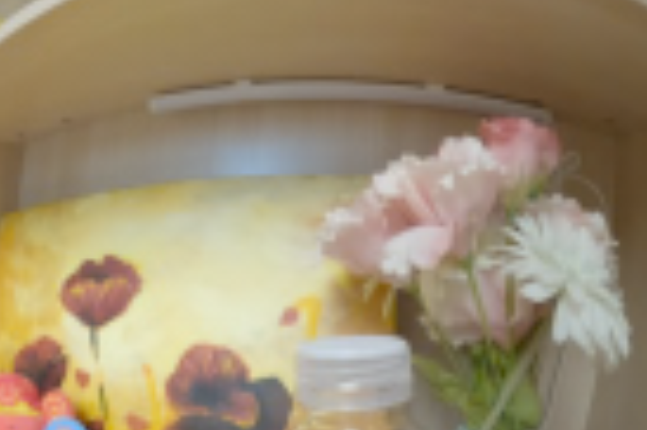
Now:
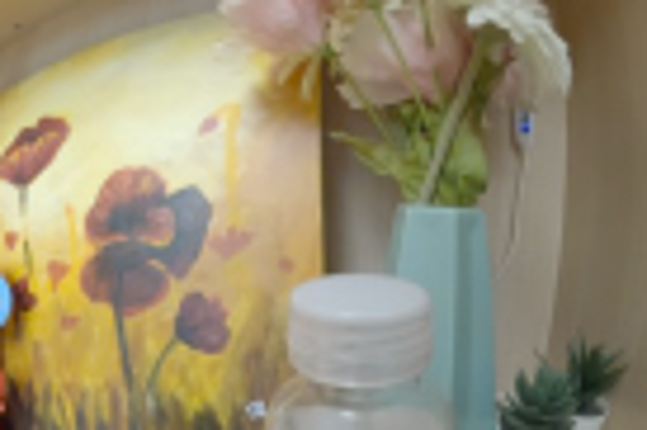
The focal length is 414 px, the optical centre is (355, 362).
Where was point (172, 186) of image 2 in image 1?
[254, 373]
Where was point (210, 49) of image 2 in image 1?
[287, 225]
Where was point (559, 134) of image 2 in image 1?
hidden
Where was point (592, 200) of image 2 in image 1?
[620, 385]
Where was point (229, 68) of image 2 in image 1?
[307, 254]
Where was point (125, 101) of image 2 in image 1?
[201, 268]
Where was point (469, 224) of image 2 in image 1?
out of view
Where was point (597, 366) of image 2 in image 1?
out of view
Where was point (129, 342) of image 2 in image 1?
out of view
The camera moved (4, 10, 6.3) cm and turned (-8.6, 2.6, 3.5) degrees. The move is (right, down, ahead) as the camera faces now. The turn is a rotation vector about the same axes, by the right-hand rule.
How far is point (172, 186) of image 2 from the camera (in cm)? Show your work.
Same point in image 1: (254, 373)
Lens distortion: too large to triangulate
Depth: about 27.9 cm
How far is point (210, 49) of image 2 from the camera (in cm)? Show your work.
Same point in image 1: (287, 225)
Lens distortion: too large to triangulate
Depth: about 25.6 cm
